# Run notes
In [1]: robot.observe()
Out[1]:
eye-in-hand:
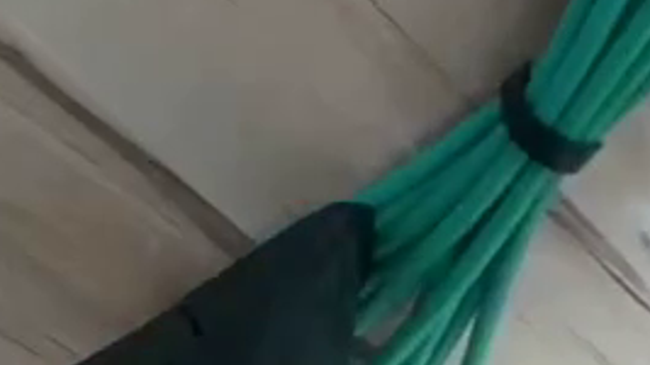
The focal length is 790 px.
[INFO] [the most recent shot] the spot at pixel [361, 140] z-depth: 9 cm.
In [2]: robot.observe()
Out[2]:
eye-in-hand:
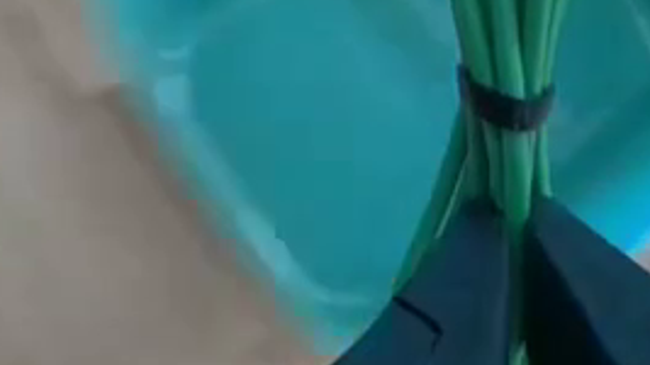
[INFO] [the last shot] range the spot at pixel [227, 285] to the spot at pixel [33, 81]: 11 cm.
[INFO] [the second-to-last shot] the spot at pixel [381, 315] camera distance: 10 cm.
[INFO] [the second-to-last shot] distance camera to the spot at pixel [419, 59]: 8 cm.
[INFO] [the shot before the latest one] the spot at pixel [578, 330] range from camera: 11 cm.
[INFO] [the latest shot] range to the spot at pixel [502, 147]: 10 cm.
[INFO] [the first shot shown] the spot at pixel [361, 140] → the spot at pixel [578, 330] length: 4 cm.
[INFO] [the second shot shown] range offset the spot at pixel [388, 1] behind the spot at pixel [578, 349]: 30 cm.
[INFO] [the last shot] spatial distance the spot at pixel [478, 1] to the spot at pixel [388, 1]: 28 cm.
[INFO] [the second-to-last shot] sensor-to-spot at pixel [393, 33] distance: 8 cm.
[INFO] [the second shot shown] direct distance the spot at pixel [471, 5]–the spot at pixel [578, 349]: 4 cm.
